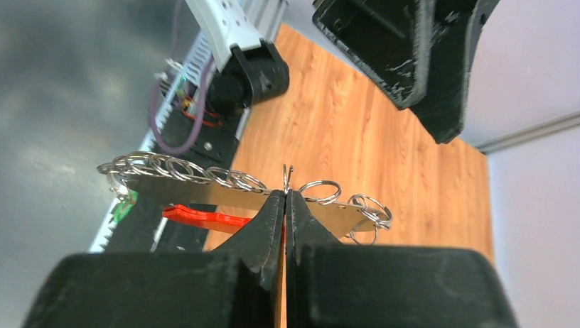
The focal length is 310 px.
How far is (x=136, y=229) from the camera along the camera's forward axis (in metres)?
0.388

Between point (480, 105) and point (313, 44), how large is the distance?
473 mm

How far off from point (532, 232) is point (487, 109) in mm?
322

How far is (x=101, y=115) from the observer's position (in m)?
0.407

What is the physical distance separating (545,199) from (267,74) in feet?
2.527

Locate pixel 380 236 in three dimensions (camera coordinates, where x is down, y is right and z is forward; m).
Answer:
(0.141, 0.177, 0.601)

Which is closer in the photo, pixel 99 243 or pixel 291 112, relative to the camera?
pixel 99 243

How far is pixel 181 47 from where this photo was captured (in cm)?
50.0

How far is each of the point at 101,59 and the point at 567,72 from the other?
902mm

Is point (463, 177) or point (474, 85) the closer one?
point (474, 85)

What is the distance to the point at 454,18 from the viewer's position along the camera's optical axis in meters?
0.179

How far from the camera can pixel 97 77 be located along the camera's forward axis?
41.9cm

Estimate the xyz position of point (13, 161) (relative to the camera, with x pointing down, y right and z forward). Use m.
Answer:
(-0.003, -0.323, 0.346)

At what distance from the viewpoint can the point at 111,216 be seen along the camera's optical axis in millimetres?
379

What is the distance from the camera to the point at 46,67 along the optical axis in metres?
0.391

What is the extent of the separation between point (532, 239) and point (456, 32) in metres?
0.788

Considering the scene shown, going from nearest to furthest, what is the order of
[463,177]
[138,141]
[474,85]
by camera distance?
[138,141] → [474,85] → [463,177]

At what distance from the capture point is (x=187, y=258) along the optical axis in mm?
34

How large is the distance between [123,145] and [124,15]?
21.7 cm

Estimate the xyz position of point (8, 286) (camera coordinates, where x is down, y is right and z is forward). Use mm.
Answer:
(130, -297, 315)

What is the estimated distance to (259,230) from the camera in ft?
0.309

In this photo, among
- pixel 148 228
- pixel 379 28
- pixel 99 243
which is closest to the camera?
pixel 379 28

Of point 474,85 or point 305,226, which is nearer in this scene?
point 305,226
